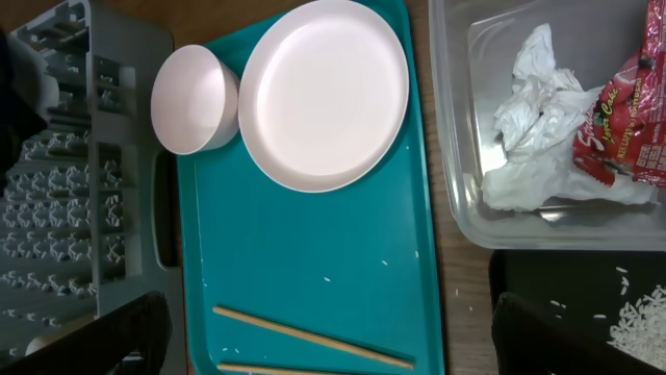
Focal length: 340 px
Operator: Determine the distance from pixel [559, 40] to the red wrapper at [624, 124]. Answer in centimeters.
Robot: around 8.6 cm
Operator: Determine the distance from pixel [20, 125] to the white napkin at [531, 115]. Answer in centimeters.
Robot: around 36.7 cm
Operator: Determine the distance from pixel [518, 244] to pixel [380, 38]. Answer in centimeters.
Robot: around 22.1 cm
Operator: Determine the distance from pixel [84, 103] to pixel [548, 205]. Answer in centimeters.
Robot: around 48.9 cm
